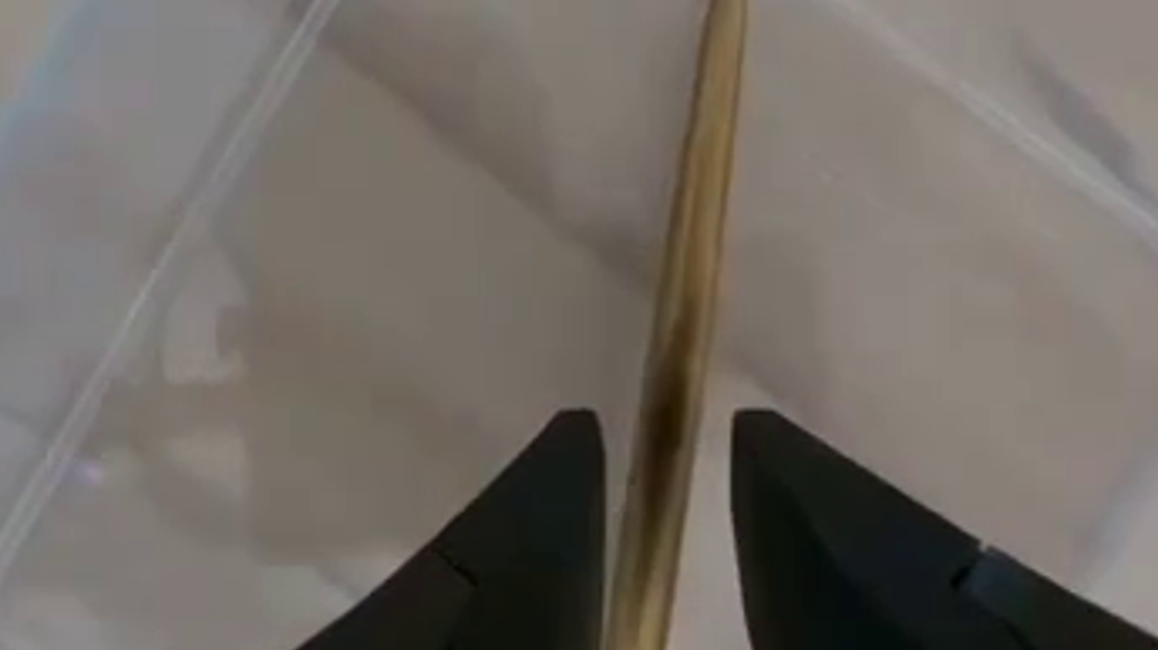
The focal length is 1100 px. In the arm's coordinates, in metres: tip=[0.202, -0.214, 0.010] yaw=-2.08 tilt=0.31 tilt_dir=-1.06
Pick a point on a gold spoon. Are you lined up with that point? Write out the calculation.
Gold spoon: pixel (678, 375)
Going straight down, the gripper lands at: (647, 406)
Offset right in the picture ~ 0.004 m
Offset up in the picture ~ 0.003 m
Picture right, in the arm's axes = (cos(yaw), sin(yaw)) = (cos(-2.08), sin(-2.08)) = (-0.487, -0.873)
Picture up, in the arm's axes = (-sin(yaw), cos(yaw)) = (0.873, -0.487)
Move = offset right * picture right + offset up * picture up = 0.004 * (-0.487, -0.873) + 0.003 * (0.873, -0.487) = (0.001, -0.005) m
Goal = tip + move = (0.202, -0.214) + (0.001, -0.005) = (0.203, -0.219) m
Length of the move = sqrt(0.001**2 + (-0.005)**2) = 0.005 m
Lined up (within 0.02 m)? 0.005 < 0.02, so yes
